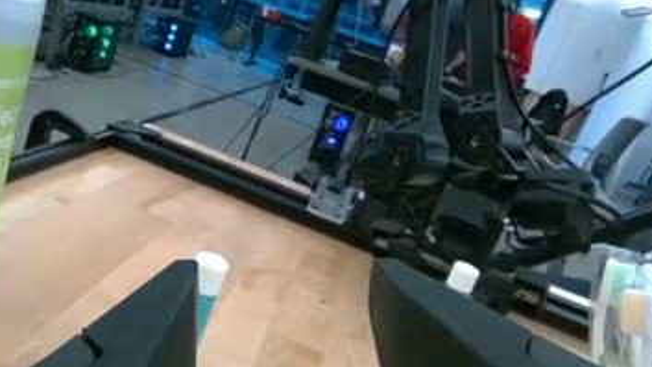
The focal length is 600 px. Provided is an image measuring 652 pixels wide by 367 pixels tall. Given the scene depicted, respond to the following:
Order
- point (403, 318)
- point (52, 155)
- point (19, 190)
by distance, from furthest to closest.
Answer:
1. point (52, 155)
2. point (19, 190)
3. point (403, 318)

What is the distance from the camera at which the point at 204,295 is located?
0.374 metres

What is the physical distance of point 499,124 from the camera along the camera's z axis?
688 mm

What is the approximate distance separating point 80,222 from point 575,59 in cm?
587.2

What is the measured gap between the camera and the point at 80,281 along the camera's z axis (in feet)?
1.506

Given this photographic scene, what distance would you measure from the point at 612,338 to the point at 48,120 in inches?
25.07

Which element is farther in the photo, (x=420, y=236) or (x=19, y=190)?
(x=420, y=236)

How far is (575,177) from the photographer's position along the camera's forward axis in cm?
64.8

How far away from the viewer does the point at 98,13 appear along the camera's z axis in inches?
191.67

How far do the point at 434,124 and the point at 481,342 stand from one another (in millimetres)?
677

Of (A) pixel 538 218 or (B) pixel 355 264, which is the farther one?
(B) pixel 355 264

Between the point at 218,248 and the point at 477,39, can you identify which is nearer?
the point at 218,248

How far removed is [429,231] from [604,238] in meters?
0.215

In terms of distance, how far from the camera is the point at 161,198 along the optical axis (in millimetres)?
689

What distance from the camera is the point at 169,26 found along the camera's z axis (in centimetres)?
566.9

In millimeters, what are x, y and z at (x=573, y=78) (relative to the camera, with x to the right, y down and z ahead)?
(2188, -953, 5791)

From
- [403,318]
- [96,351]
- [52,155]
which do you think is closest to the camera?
[96,351]

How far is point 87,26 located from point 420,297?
17.495 ft

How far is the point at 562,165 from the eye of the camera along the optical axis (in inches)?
26.81

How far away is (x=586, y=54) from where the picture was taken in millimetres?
5746

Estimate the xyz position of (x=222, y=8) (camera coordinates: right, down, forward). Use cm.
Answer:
(-99.7, -167.9, 561.3)

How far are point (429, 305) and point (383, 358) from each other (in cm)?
1.8

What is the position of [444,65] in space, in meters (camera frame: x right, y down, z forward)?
(0.139, -0.143, 0.754)
